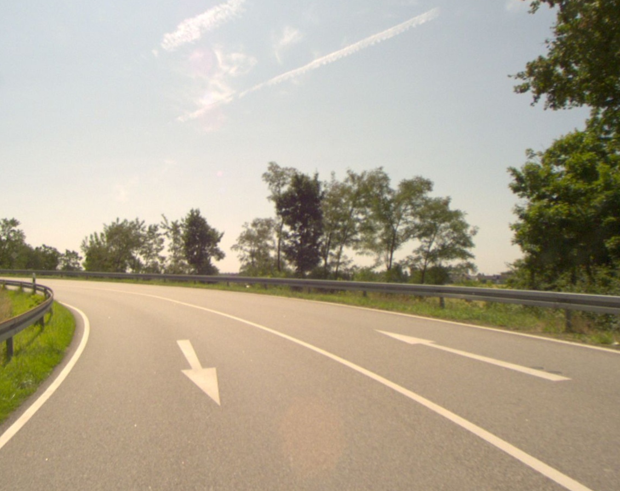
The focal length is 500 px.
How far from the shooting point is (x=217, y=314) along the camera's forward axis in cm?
1558

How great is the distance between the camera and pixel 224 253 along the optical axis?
136 ft

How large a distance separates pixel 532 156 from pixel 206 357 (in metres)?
24.0

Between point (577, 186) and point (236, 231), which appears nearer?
point (577, 186)

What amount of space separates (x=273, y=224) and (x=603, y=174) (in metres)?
18.0

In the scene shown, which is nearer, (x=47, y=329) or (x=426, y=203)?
(x=47, y=329)

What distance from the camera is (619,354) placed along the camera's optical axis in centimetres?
868

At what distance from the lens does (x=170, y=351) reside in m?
9.37

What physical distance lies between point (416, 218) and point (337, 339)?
11.9 meters

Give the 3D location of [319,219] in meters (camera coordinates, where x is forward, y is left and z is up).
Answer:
(28.37, -0.26, 1.40)

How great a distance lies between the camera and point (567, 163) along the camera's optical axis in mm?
29010

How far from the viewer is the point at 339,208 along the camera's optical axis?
28416 millimetres

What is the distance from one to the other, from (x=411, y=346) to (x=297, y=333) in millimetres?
2799

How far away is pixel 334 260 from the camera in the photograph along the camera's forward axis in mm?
28343

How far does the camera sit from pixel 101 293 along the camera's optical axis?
26.1 metres

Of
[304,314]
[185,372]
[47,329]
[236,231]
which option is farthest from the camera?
[236,231]

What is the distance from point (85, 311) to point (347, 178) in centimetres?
1582

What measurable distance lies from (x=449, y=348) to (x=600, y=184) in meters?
19.4

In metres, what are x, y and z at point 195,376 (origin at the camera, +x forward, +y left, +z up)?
(7.27, 1.77, -1.98)

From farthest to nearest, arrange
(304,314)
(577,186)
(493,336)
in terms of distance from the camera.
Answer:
(577,186)
(304,314)
(493,336)

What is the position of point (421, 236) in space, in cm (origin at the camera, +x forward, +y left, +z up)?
(2297, -462, 36)

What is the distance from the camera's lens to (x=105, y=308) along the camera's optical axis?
18722 millimetres
